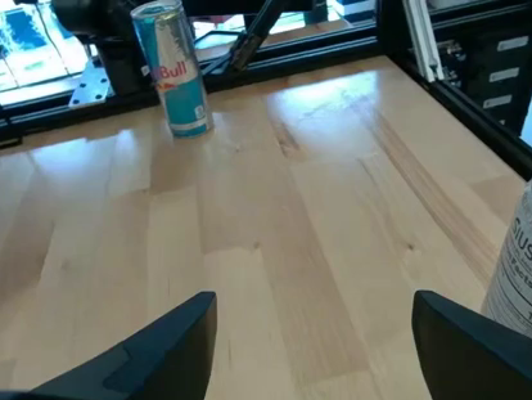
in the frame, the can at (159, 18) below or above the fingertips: Above.
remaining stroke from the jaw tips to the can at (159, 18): 34.4 cm.
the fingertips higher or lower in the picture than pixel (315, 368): Higher.
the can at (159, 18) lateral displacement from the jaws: Left 11.7 cm.
